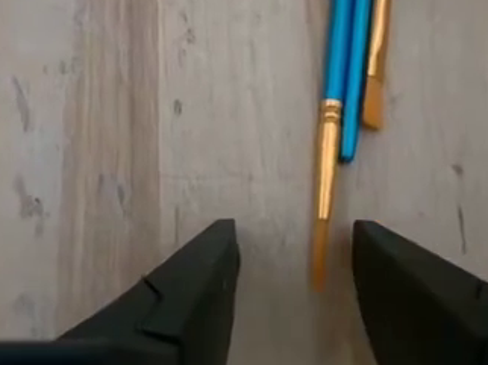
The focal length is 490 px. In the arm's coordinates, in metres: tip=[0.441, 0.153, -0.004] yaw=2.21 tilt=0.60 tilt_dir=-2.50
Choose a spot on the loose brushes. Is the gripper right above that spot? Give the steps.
Loose brushes: at (352, 61)
Going straight down, the gripper lands at: (290, 240)
Offset right in the image ~ 0.013 m
Offset up in the image ~ 0.038 m
Image right, in the arm's axes = (cos(yaw), sin(yaw)) = (cos(2.21), sin(2.21)) = (-0.597, 0.803)
Image up, in the arm's axes = (-sin(yaw), cos(yaw)) = (-0.803, -0.597)
Move = offset right * image right + offset up * image up = 0.013 * (-0.597, 0.803) + 0.038 * (-0.803, -0.597) = (-0.038, -0.012) m
Target = tip + move = (0.441, 0.153) + (-0.038, -0.012) = (0.403, 0.141) m
Length of the move = sqrt((-0.038)**2 + (-0.012)**2) = 0.040 m
Lined up (within 0.02 m)? 0.040 >= 0.02, so no
